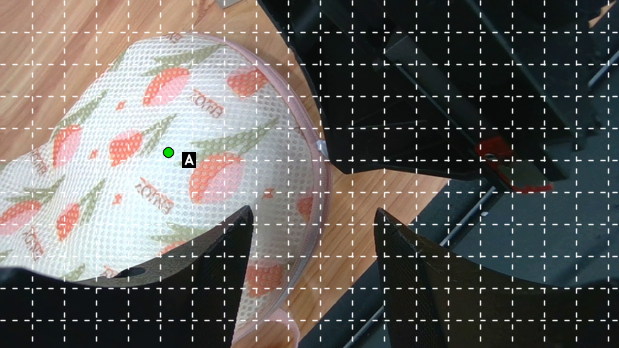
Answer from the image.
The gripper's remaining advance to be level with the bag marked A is 1.2 in.
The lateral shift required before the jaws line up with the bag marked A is 2.9 in left.
